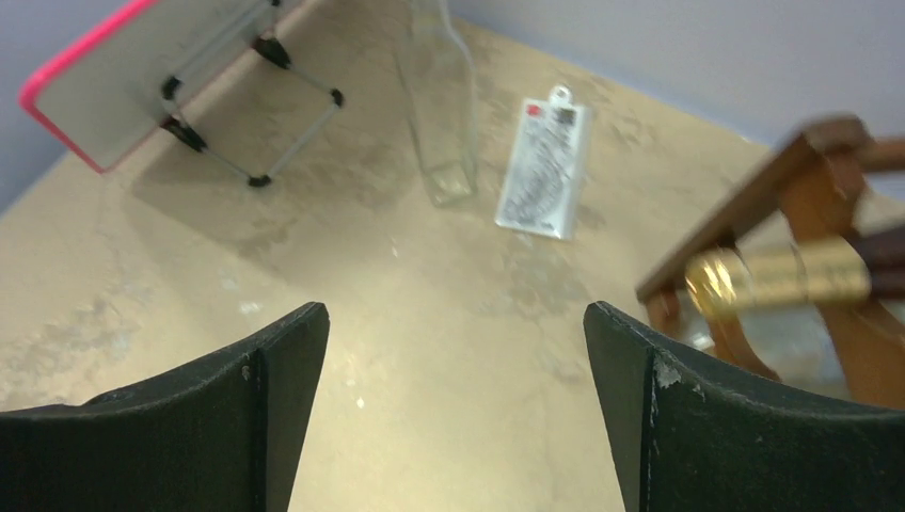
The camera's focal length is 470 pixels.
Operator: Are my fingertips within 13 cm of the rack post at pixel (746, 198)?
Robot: No
